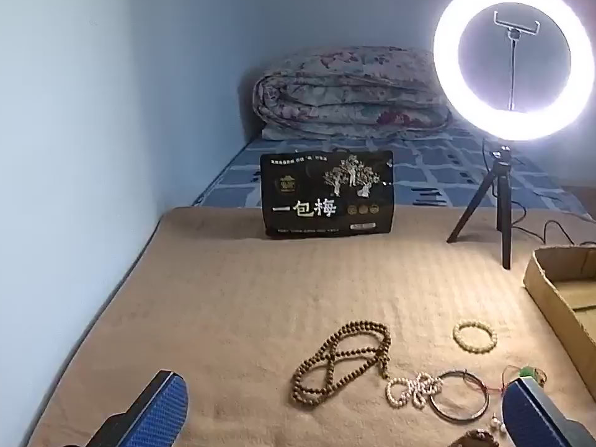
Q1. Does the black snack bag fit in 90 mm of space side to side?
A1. no

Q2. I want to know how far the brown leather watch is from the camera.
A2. 330 mm

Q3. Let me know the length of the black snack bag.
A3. 234 mm

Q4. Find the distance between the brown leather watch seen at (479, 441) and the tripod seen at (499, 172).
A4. 440 mm

